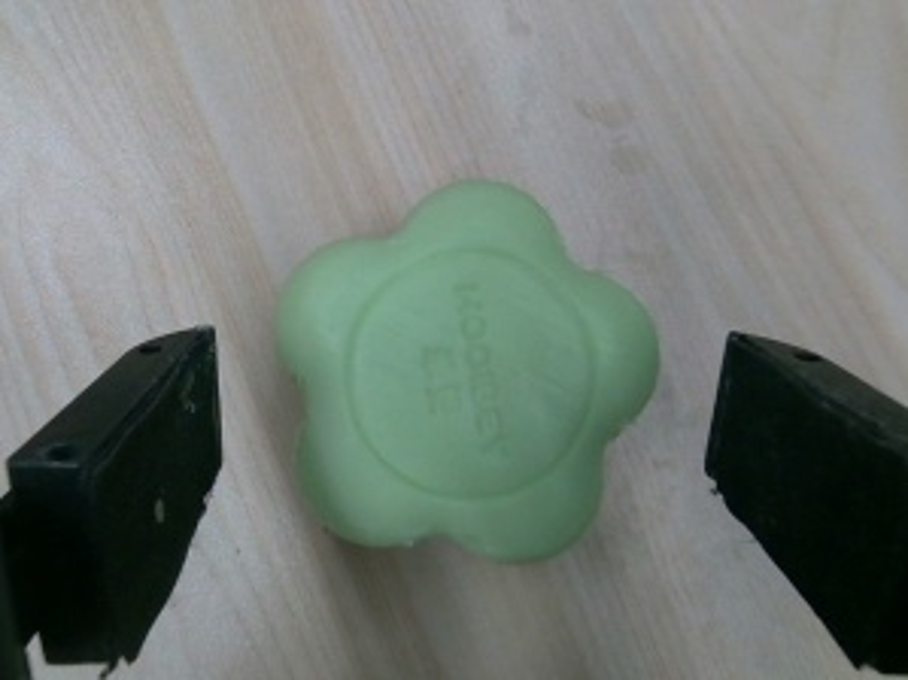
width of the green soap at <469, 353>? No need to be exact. About 6 cm.
